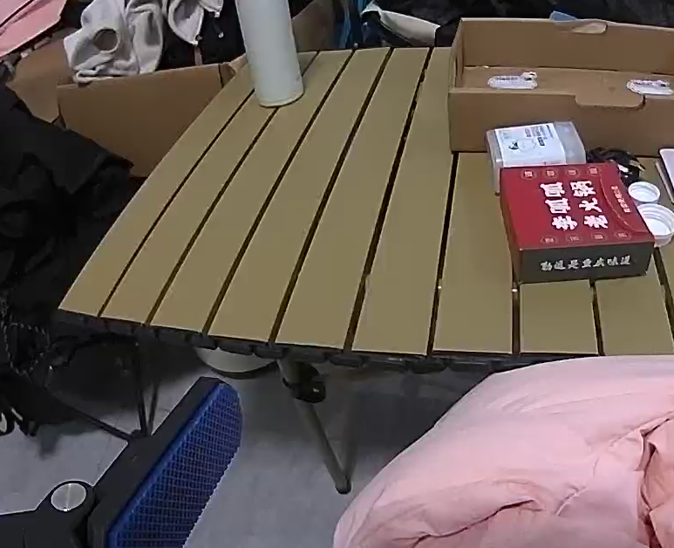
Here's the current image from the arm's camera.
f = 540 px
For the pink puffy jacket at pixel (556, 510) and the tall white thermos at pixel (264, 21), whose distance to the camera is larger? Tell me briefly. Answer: The tall white thermos is the farther one.
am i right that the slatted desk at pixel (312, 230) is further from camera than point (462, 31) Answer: Nope.
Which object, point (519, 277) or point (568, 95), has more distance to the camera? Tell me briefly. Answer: Point (568, 95) is the farther one.
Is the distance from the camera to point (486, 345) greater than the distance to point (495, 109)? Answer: Nope.
